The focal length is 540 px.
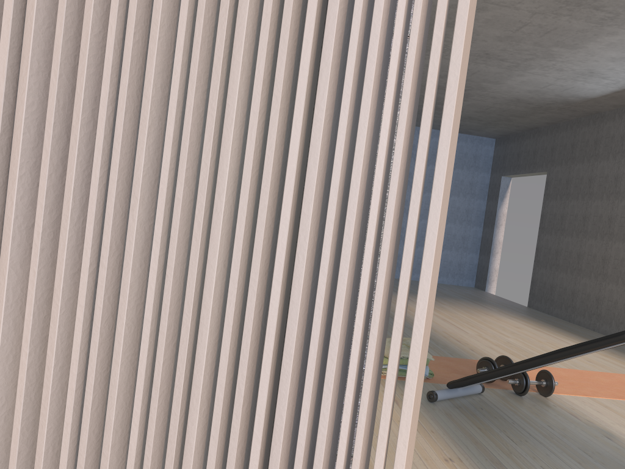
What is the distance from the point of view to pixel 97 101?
2.32 feet

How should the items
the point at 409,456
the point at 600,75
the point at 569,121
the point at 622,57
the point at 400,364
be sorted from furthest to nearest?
1. the point at 569,121
2. the point at 600,75
3. the point at 622,57
4. the point at 400,364
5. the point at 409,456

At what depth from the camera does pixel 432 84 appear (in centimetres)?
74

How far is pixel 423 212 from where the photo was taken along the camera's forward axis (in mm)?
9858

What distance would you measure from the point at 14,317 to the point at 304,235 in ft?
1.28

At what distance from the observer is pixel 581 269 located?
23.1ft

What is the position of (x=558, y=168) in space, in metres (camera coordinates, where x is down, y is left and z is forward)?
(-0.95, -3.56, 7.83)

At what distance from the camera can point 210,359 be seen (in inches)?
28.9

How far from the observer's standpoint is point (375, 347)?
75cm

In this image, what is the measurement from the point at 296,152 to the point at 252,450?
41cm

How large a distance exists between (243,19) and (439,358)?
3.91 metres

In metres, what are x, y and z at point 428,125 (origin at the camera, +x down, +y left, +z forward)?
(-0.15, -0.16, 0.74)

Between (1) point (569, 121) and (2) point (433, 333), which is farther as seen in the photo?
(1) point (569, 121)

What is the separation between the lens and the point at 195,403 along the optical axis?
725 mm

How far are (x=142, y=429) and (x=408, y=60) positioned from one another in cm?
61

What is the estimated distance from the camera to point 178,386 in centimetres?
72

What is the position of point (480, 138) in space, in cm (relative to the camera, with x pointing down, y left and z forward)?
(-176, -307, 991)

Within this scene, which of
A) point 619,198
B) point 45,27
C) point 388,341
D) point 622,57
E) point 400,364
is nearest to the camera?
point 45,27

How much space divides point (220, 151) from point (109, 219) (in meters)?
0.17

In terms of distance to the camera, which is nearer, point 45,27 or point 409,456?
point 45,27

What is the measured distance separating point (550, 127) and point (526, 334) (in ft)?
12.5

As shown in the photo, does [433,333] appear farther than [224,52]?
Yes

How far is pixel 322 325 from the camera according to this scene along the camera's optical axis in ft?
2.46
